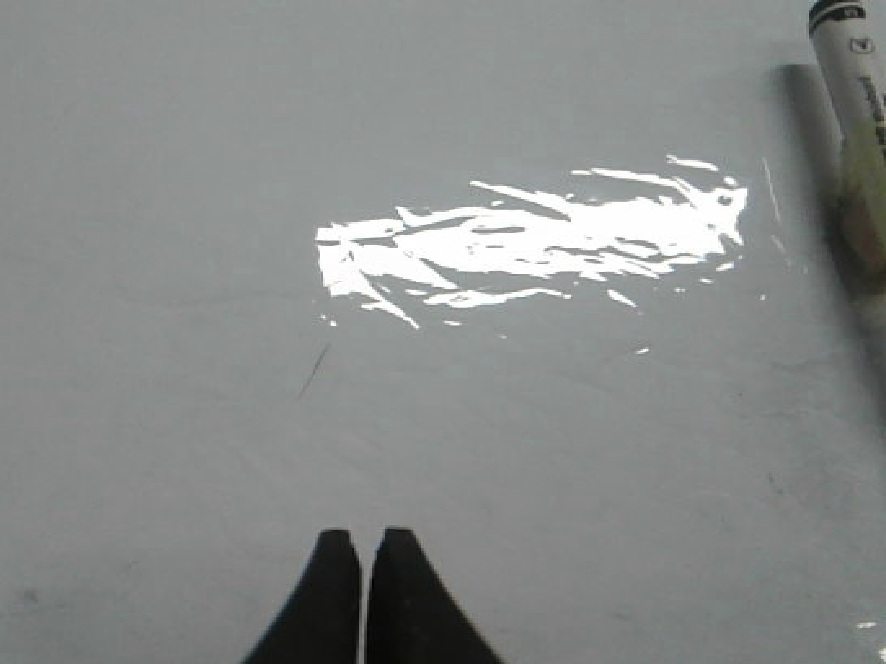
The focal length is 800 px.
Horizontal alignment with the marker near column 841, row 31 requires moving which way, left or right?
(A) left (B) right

(B) right

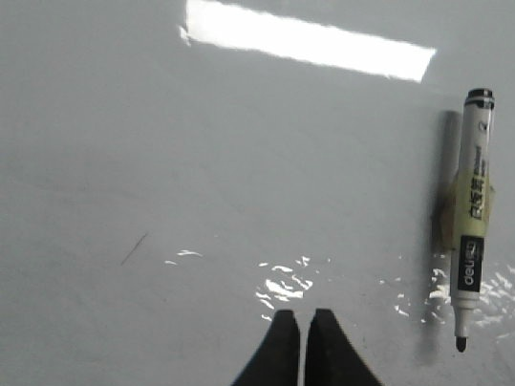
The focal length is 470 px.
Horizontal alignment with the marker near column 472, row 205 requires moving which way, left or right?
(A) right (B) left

(A) right

